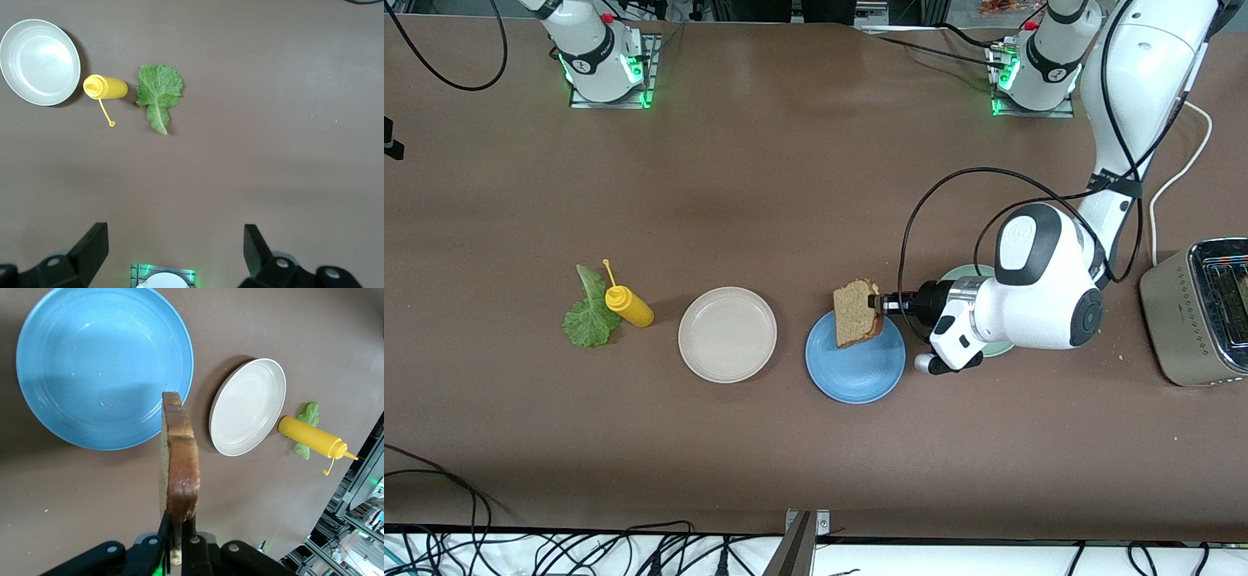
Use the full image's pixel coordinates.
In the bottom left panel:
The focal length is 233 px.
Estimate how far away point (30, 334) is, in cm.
20.7
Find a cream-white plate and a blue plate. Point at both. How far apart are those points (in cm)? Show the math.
Cream-white plate: at (247, 406), depth ≈ 46.9 cm
Blue plate: at (90, 366), depth ≈ 25.9 cm
Gap across the image ≈ 22.5 cm
Depth gap = 46.9 − 25.9 = 21.0 cm
Straight-line distance = √(gap across the image² + depth gap²) = √(22.5² + 21.0²) = 30.8 cm
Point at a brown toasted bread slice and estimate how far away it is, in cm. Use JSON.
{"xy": [178, 468], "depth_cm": 14.5}
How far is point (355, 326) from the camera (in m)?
0.588
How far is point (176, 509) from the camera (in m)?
0.146
